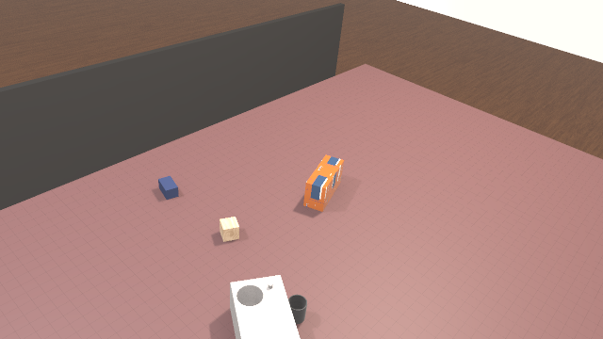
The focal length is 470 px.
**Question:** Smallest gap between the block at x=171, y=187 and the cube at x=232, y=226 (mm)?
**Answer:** 148

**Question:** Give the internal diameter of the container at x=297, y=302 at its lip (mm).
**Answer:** 30

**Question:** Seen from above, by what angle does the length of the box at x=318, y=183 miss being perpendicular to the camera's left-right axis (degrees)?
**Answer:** 19

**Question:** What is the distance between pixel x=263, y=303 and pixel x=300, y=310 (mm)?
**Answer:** 69

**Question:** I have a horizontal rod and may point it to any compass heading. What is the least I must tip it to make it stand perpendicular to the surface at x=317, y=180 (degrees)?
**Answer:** 89

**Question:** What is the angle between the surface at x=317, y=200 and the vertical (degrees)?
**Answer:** 0

